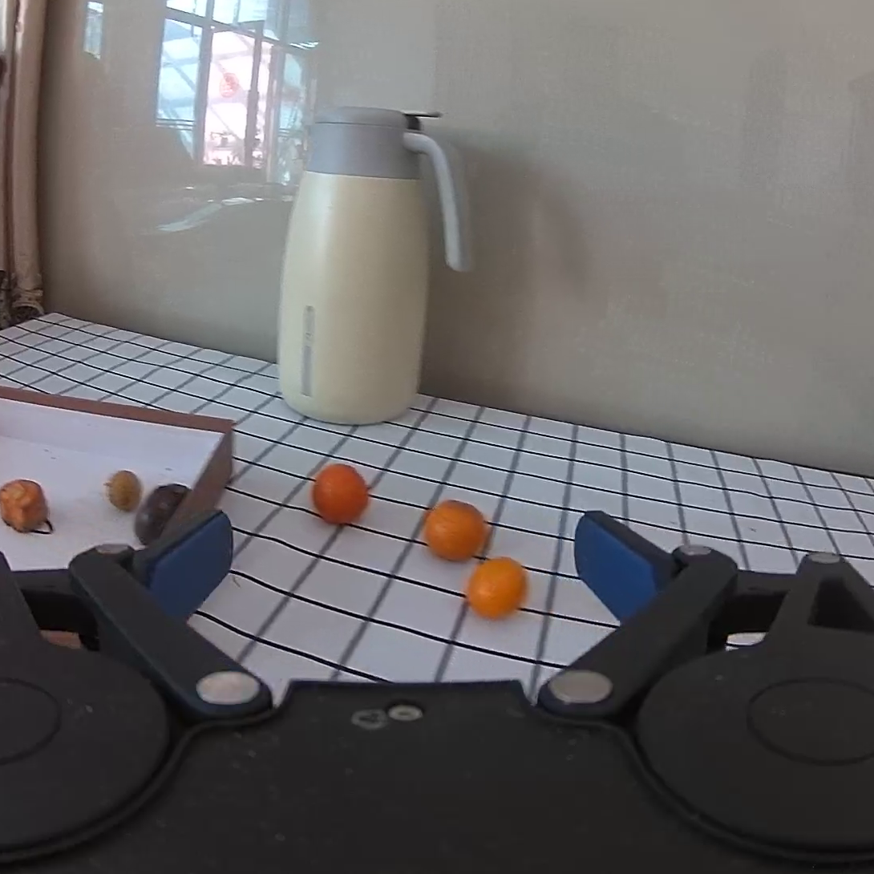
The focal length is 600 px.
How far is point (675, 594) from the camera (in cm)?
7.6
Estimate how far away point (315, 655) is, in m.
0.28
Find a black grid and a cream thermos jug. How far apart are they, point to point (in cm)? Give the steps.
Black grid: at (316, 600), depth ≈ 32.3 cm
Cream thermos jug: at (356, 260), depth ≈ 48.8 cm
Difference in the image plane ≈ 22.4 cm
Depth difference = 48.8 - 32.3 = 16.5 cm
Total distance = √(difference in the image plane² + depth difference²) = √(22.4² + 16.5²) = 27.8 cm
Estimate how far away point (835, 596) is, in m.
0.07
